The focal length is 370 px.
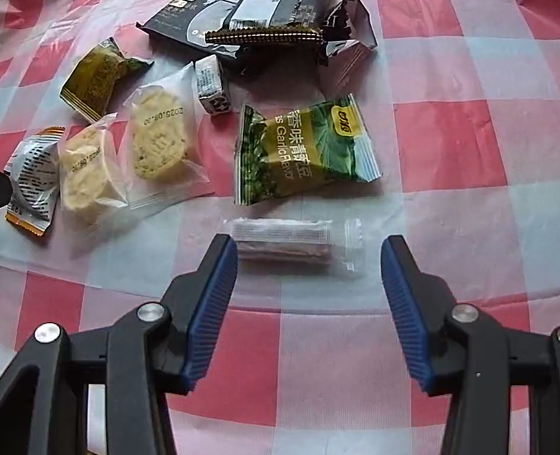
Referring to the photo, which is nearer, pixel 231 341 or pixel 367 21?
pixel 231 341

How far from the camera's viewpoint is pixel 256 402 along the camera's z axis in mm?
151

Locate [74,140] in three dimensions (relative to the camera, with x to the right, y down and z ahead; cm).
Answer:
(-13.5, -4.9, 20.8)

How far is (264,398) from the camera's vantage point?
151mm

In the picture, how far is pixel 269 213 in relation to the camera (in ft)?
0.592

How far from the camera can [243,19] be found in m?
0.184

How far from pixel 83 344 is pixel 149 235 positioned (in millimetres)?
119

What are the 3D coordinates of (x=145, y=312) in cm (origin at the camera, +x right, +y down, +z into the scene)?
(-3.2, 2.2, 8.4)

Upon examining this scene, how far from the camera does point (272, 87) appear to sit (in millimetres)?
208

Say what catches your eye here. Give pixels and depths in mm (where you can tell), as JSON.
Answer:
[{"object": "green garlic-pea packet", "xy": [305, 150], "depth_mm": 171}, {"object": "olive packet", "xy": [99, 76], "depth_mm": 220}, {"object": "small clear-wrapped bar", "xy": [296, 241]}]

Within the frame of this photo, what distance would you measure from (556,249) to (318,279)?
0.385ft

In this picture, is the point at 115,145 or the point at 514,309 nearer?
the point at 514,309

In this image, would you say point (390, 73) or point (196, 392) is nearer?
point (196, 392)

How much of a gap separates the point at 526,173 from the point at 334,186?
0.102 metres

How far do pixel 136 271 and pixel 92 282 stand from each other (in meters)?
0.032

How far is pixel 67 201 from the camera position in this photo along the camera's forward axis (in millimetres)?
191

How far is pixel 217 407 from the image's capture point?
152 mm

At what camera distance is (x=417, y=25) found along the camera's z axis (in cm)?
20.4
